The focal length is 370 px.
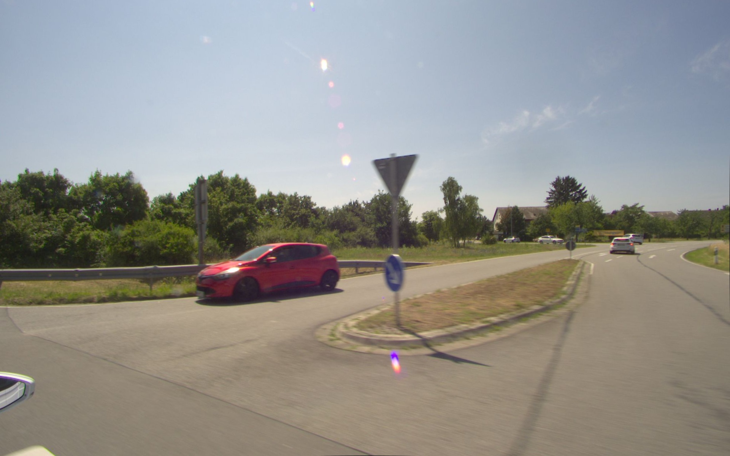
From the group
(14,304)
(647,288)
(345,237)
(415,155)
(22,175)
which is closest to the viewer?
(415,155)

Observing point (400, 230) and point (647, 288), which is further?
point (400, 230)

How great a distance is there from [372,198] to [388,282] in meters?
59.9

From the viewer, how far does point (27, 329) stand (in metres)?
6.57

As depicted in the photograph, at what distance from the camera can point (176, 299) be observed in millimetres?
10109

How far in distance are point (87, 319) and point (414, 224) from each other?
51752mm

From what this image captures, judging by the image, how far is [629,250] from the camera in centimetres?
3207

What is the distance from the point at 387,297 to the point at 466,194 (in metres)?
47.7

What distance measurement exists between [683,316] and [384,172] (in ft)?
22.5

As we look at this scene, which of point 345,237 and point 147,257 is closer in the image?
point 147,257

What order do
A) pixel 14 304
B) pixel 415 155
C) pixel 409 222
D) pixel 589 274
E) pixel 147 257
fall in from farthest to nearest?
1. pixel 409 222
2. pixel 147 257
3. pixel 589 274
4. pixel 14 304
5. pixel 415 155

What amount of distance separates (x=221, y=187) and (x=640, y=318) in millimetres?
47244

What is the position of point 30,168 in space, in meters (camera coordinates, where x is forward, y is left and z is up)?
(33.63, 30.19, 5.79)

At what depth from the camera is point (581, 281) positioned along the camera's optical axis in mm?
13421

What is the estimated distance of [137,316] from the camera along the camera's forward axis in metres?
7.58

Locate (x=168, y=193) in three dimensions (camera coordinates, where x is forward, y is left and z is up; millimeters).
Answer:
(45967, 24273, 4833)

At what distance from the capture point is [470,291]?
997 cm

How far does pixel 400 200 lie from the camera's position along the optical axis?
58.5m

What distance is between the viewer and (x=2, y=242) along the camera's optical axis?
27.7 metres

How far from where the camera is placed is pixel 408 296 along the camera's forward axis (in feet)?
32.3

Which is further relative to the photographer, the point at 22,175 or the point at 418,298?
the point at 22,175

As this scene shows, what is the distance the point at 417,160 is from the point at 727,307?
8419 mm

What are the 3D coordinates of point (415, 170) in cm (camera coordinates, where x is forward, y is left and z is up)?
(591, -79, 98)
